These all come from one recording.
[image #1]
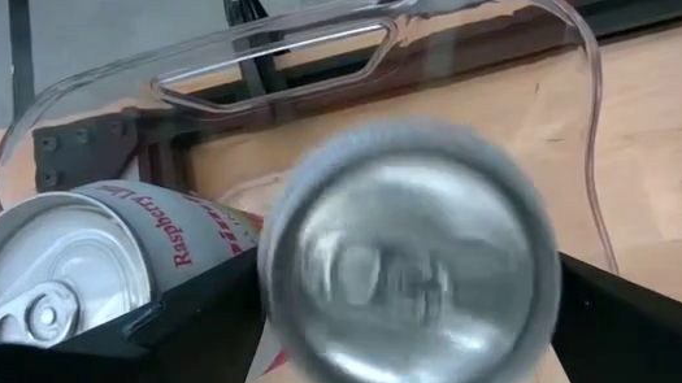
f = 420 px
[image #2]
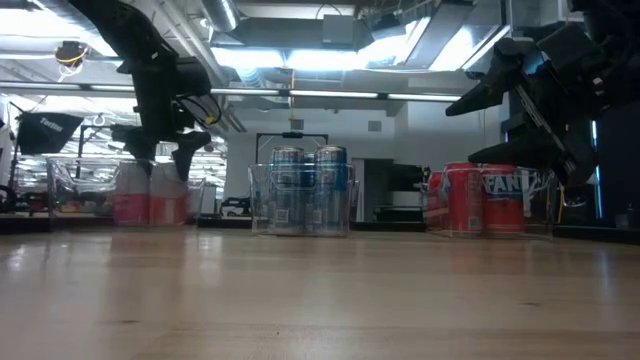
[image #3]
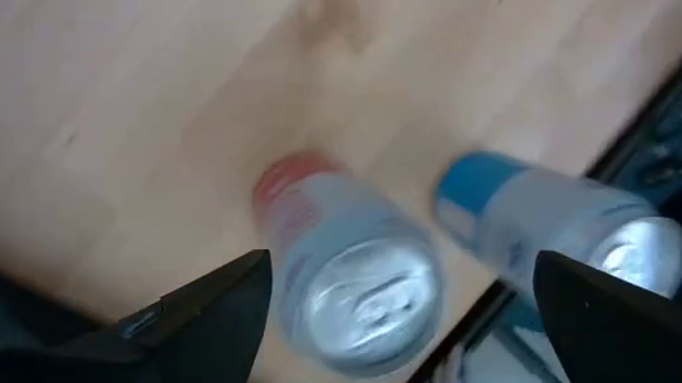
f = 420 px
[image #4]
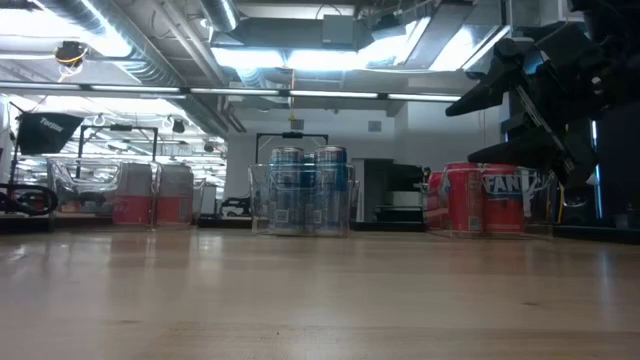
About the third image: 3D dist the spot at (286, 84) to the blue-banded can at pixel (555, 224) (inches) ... 6
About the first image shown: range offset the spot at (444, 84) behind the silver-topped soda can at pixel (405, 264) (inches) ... 5
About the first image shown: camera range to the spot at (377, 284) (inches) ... 3
